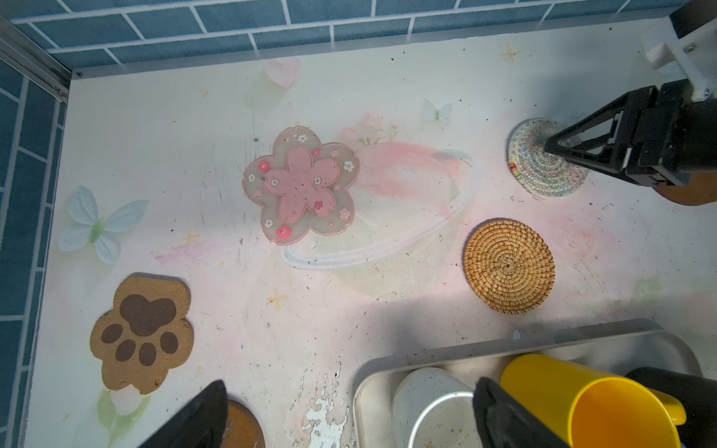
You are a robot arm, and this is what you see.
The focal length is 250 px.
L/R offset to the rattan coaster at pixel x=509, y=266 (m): right 0.192
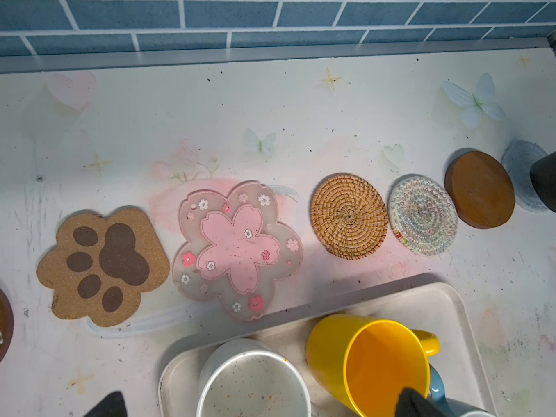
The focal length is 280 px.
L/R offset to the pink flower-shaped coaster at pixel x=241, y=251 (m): left 0.024
